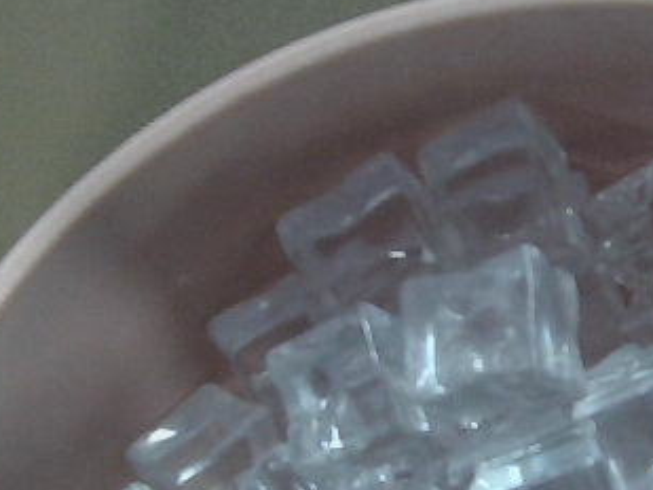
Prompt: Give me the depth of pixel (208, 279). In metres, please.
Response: 0.168 metres

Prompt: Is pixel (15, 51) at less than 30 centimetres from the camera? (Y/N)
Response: Y

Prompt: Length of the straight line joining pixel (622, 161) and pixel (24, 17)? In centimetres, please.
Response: 14.1 centimetres

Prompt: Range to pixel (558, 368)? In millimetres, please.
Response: 152 millimetres

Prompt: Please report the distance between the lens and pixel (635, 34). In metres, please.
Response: 0.129 metres

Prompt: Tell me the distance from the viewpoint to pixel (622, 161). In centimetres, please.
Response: 16.6 centimetres

